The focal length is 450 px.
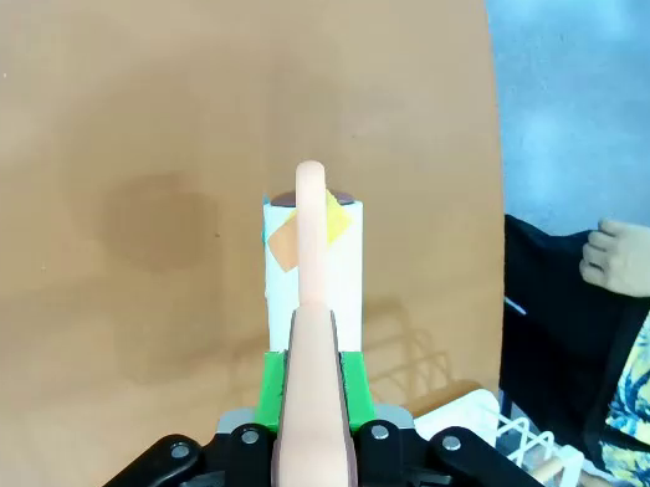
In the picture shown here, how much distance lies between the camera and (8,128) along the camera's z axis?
8.37 inches

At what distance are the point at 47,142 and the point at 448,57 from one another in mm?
295

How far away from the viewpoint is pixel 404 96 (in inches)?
12.69

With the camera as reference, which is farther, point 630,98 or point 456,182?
point 630,98

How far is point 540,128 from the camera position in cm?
153.2

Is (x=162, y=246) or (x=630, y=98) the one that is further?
(x=630, y=98)

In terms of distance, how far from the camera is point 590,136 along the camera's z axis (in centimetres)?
169.3

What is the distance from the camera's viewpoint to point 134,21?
0.23 meters

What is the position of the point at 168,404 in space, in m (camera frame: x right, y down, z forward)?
(-0.109, 0.112, 0.289)

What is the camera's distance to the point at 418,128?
332 millimetres

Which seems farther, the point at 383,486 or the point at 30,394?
the point at 30,394

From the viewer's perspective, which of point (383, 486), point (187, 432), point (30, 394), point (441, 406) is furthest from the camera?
point (441, 406)

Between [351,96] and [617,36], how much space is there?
7.114 ft

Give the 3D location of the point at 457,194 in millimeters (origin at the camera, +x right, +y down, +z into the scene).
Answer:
(110, -41, 361)

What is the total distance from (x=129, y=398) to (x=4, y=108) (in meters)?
0.20

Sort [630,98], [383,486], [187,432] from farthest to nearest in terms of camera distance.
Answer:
[630,98], [187,432], [383,486]

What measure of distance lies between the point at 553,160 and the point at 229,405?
5.490 feet

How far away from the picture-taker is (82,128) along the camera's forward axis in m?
0.23

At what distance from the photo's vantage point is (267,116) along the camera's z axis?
28.2 cm

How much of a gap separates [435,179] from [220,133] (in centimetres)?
17.2

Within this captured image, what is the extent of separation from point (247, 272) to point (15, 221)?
0.15 m

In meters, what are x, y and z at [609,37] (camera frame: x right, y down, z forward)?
(1.339, -0.972, 1.668)

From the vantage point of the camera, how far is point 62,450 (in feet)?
0.85
